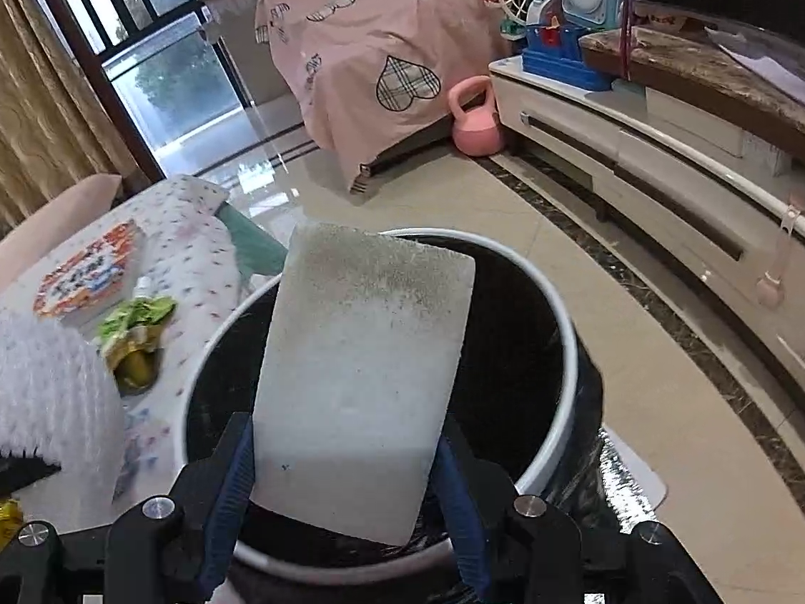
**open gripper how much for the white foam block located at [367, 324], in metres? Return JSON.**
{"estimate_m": 0.046}

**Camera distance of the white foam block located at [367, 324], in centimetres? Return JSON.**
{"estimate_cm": 10.4}

